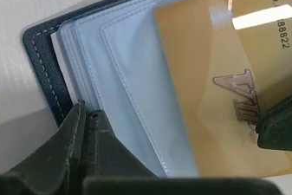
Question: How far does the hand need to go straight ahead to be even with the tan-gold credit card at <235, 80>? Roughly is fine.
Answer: 6 mm

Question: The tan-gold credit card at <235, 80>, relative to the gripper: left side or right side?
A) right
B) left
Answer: A

